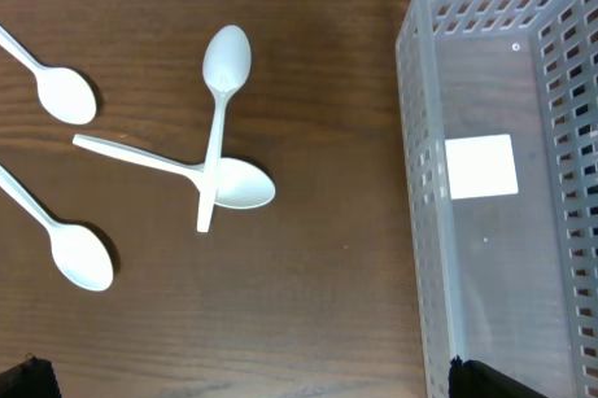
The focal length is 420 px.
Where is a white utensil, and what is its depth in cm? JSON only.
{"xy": [79, 252], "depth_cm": 31.9}
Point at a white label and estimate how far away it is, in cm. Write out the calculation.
Location: (480, 156)
Endpoints: (478, 138), (484, 196)
Size in pixels = √((484 - 478)² + (196 - 138)²) = 58 px
Physical size ≈ 4.4 cm
Distance = focal length × physical size / size in pixels = 420 × 4.4 / 58 = 31.9 cm
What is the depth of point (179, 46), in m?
0.337
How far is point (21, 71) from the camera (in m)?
0.344
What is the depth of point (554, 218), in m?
0.307
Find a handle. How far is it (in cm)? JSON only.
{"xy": [1, 176], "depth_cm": 33.7}
